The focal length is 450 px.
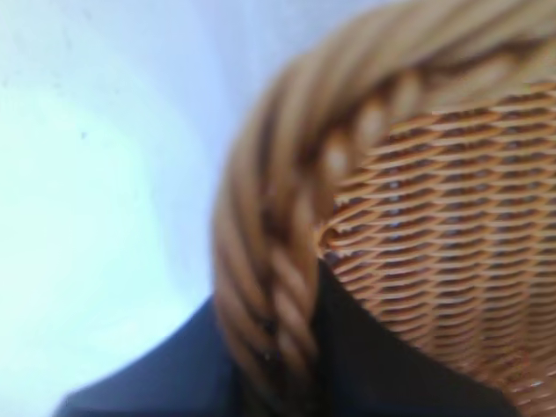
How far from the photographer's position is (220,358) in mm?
72

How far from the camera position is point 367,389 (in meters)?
0.06

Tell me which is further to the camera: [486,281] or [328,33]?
[486,281]

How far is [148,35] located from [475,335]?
16.6 cm

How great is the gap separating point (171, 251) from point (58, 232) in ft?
0.12

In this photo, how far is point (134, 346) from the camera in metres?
0.17

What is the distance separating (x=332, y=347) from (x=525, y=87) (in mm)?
112

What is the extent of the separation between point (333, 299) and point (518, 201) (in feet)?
0.33

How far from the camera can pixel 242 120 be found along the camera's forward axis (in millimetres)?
145

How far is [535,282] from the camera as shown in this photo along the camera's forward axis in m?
0.18

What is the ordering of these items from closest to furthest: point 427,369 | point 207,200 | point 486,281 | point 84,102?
1. point 427,369
2. point 84,102
3. point 207,200
4. point 486,281

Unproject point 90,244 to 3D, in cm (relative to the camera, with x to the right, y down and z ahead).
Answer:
(-6.2, 1.2, 15.3)

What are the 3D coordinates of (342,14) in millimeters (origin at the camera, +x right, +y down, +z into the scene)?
(20, -59, 137)

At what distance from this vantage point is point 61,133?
13.6 cm

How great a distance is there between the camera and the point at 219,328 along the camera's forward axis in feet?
0.28

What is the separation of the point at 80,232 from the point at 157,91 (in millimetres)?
54

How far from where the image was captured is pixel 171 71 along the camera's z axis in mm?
134

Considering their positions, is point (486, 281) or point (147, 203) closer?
point (147, 203)

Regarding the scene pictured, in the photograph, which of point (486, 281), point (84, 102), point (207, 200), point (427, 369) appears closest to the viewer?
point (427, 369)

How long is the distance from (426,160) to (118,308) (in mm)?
119

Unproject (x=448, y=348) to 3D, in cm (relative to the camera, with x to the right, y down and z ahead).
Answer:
(7.0, 5.8, 18.9)

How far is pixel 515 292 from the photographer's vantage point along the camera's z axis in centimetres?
18.0

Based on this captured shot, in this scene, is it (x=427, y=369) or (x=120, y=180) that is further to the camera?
(x=120, y=180)
